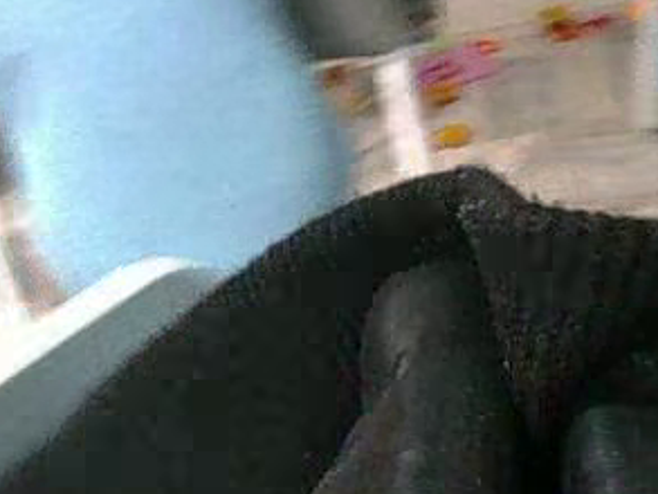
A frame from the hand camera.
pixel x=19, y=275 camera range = 0.918 m
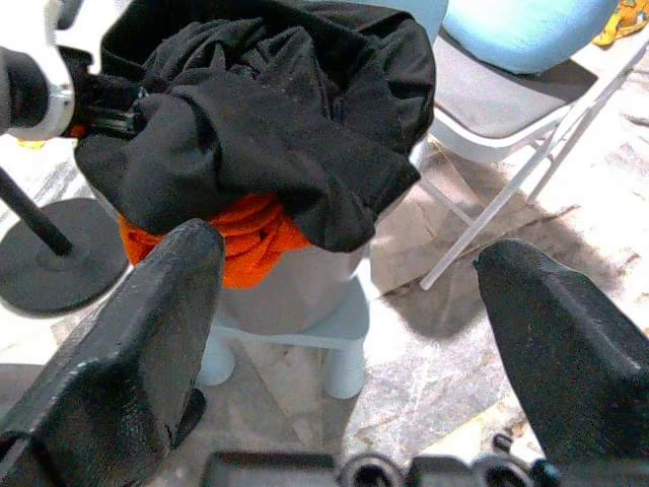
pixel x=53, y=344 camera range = 0.837 m
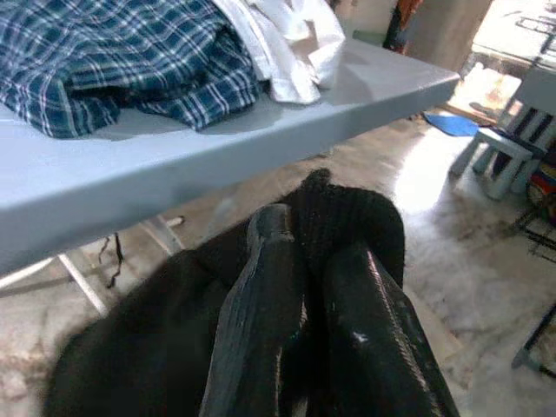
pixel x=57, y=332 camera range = 0.881 m
